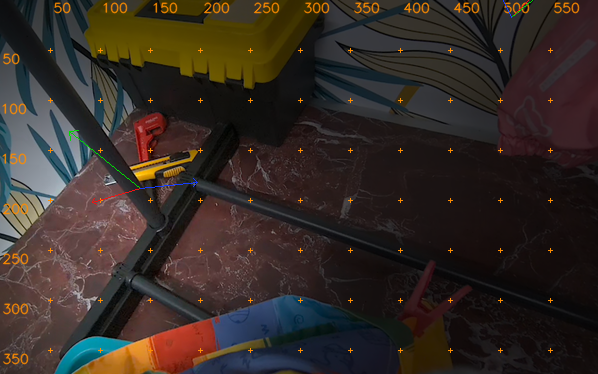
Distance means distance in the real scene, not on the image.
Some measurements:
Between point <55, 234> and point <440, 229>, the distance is 56.8 cm.
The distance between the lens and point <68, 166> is 60.5 cm.
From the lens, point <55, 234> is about 48.5 cm away.
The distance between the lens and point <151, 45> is 47.1 cm.
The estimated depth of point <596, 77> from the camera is 26.2 cm.
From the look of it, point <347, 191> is 48.8 cm from the camera.
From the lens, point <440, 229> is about 44.3 cm away.
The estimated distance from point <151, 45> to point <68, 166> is 31.7 cm.
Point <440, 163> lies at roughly 50.3 cm from the camera.
